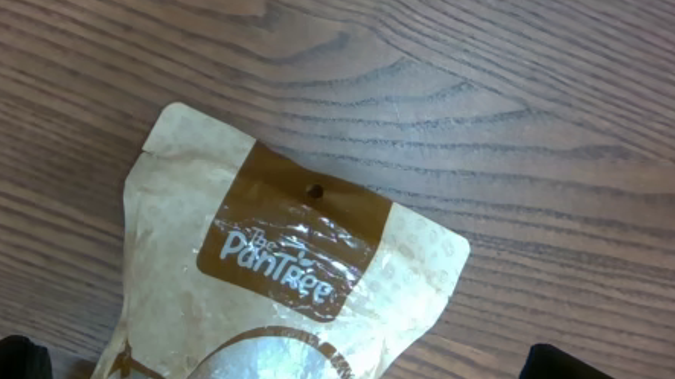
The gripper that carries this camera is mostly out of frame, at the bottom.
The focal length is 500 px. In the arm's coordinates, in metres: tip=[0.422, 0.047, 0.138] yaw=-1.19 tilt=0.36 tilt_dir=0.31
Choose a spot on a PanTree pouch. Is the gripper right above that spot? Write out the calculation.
PanTree pouch: pixel (290, 274)
Going straight down, the gripper lands at: (271, 242)
Gap right in the image ~ 0.008 m
Gap up in the image ~ -0.015 m
Image right, in the arm's axes = (cos(yaw), sin(yaw)) = (cos(-1.19), sin(-1.19)) = (0.372, -0.928)
Image up, in the arm's axes = (-sin(yaw), cos(yaw)) = (0.928, 0.372)
Move = gap right * image right + gap up * image up = 0.008 * (0.372, -0.928) + (-0.015) * (0.928, 0.372) = (-0.011, -0.013) m
New position = tip + move = (0.422, 0.047) + (-0.011, -0.013) = (0.411, 0.034) m
Distance to move = sqrt((-0.011)**2 + (-0.013)**2) = 0.017 m
Lined up (within 0.02 m)? 0.017 < 0.02, so yes
